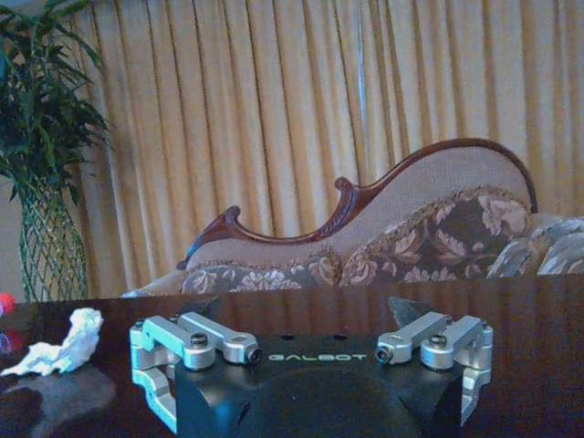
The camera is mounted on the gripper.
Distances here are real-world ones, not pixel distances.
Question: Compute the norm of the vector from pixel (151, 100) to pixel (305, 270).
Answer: 1.64 m

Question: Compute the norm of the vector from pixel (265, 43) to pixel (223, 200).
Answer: 1.00 m

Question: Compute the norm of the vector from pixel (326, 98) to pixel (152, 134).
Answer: 1.17 m

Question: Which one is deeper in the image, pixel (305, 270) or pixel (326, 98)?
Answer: Pixel (326, 98)

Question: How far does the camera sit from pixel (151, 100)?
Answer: 2.35 m

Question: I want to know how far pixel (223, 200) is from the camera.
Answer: 2.34 m

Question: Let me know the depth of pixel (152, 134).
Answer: 2.38 m

